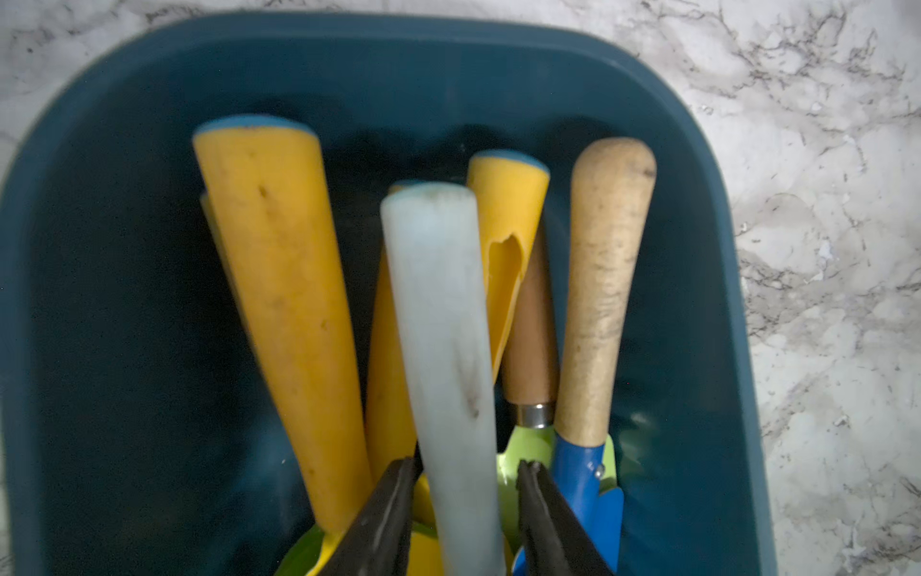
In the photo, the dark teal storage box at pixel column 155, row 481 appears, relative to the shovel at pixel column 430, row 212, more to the left.
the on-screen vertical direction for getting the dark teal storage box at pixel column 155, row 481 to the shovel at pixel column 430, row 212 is up
